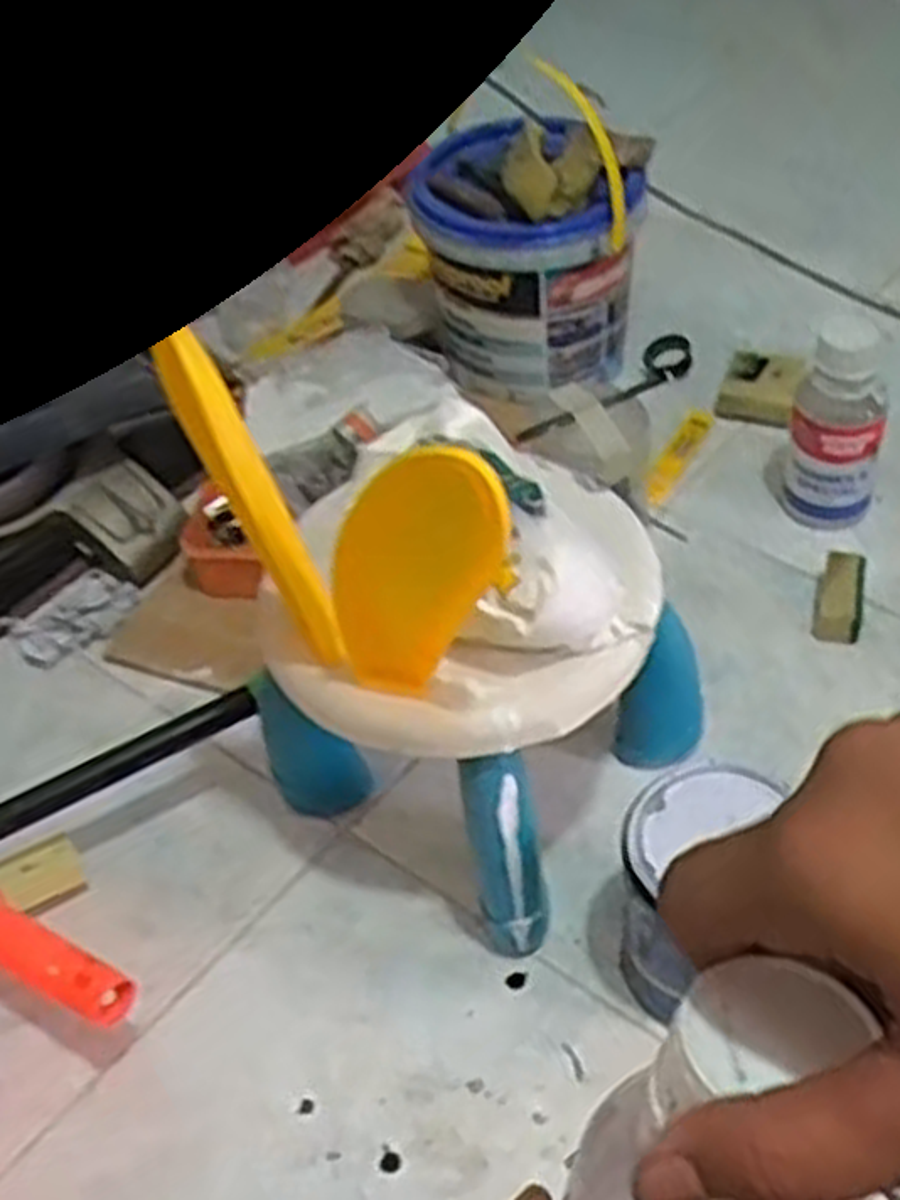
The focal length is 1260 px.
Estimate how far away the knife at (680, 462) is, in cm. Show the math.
Edges: (705, 410), (647, 503)
Actual size parallel to the image plane ≈ 9.6 cm
Size in the image = √((705 − 647)² + (503 − 410)²) = 110 px
Depth = focal length × actual size ÷ size in the image = 1260 × 9.6 ÷ 110 = 110.0 cm
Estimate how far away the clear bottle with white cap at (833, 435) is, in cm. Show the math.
Edges: (856, 316), (816, 528)
Actual size parallel to the image plane ≈ 17.4 cm
Size in the image = √((856 − 816)² + (528 − 316)²) = 216 px
Depth = focal length × actual size ÷ size in the image = 1260 × 17.4 ÷ 216 = 101.5 cm
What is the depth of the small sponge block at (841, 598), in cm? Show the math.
Edges: (843, 551), (835, 643)
Actual size parallel to the image plane ≈ 7.1 cm
Size in the image = √((843 − 835)² + (643 − 551)²) = 92 px
Depth = focal length × actual size ÷ size in the image = 1260 × 7.1 ÷ 92 = 97.2 cm
